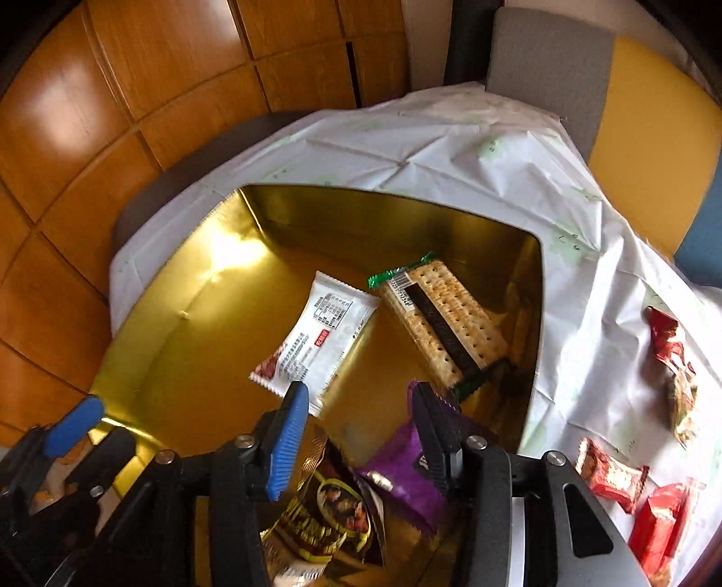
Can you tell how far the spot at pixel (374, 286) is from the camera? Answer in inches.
8
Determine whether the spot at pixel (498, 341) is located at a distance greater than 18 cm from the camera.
No
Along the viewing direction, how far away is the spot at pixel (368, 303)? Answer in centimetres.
19
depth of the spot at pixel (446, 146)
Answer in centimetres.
30
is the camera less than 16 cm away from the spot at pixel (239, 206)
No
